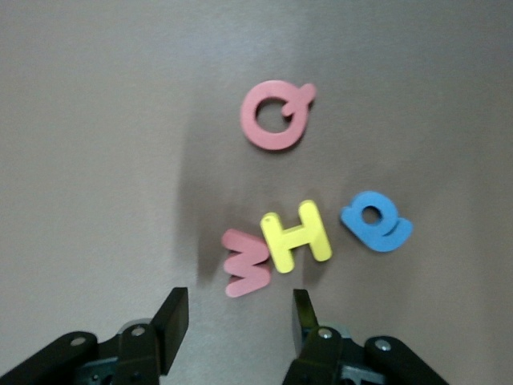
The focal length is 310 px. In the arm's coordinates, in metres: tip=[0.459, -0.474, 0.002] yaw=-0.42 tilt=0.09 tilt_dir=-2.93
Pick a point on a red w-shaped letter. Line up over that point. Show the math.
Red w-shaped letter: pixel (252, 277)
Going straight down, the gripper lands at: (242, 303)
Offset right in the image ≈ 0.007 m
Offset up in the image ≈ 0.019 m
Image right, in the arm's axes = (cos(yaw), sin(yaw)) = (cos(-0.42), sin(-0.42)) = (0.913, -0.408)
Image up, in the arm's axes = (-sin(yaw), cos(yaw)) = (0.408, 0.913)
Move = offset right × image right + offset up × image up = 0.007 × (0.913, -0.408) + 0.019 × (0.408, 0.913) = (0.014, 0.014) m
Goal = tip + move = (0.459, -0.474) + (0.014, 0.014) = (0.473, -0.460) m
Distance to move = √(0.014² + 0.014²) = 0.01980 m
Lined up before the move (within 0.02 m)? 0.01980 < 0.02, so yes
